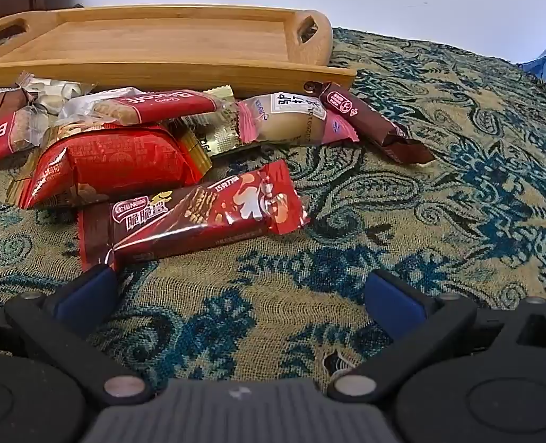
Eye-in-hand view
Please compute the straight-line distance between the brown-red wafer bar at (193, 214) and the empty wooden tray at (151, 44). Answer in meters. Return JSON.
Answer: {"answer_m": 0.251}
distance from camera to the brown-red wafer bar at (193, 214)? Answer in meters. Return JSON.
Answer: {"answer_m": 0.158}
The red nut bag at (114, 169) is how far from the camera? Answer in meters. Return JSON.
Answer: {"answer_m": 0.156}
Based on this photo, what's the distance between the spot at pixel (465, 344) and the red nut bag at (114, 169)? Answer in meters. Return JSON.
Answer: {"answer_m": 0.143}
Please report the distance between the lens and the spot at pixel (270, 179). Answer in meters. Return JSON.
Answer: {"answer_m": 0.167}
What is the distance between the camera and the spot at pixel (388, 303)? Answer in meters. Return JSON.
Answer: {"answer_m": 0.114}
